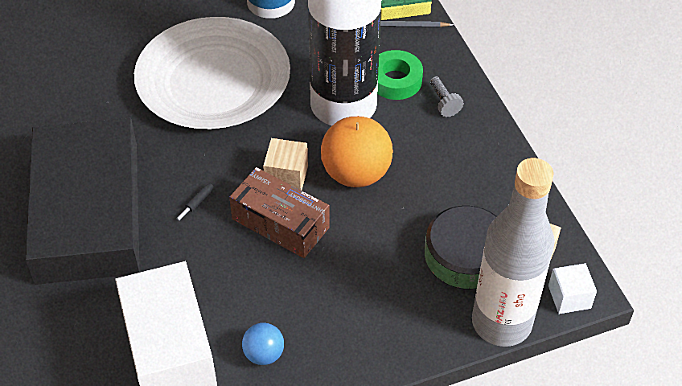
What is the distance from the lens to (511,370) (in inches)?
83.80

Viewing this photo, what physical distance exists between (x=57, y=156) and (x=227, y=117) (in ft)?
0.635

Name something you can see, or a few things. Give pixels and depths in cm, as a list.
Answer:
- bottle [515, 260]: 97.9 cm

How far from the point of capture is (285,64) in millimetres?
1294

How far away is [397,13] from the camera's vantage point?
1364 mm

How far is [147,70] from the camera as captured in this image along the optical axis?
129.4 centimetres

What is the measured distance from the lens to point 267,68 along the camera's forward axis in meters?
1.305

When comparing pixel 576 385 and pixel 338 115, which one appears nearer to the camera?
pixel 338 115

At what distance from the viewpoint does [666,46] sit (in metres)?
2.667

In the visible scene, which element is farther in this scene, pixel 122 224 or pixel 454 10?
pixel 454 10

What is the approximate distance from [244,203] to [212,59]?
24.8cm

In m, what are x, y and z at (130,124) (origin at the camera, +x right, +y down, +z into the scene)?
(-0.225, -0.074, 1.204)

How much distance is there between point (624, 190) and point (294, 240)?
4.662ft

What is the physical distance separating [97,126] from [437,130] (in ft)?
1.225

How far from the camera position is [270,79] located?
129.3 centimetres

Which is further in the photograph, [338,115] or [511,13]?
[511,13]

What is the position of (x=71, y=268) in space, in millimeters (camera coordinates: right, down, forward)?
(-268, 75, 1117)

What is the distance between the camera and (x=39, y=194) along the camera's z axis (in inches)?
45.06
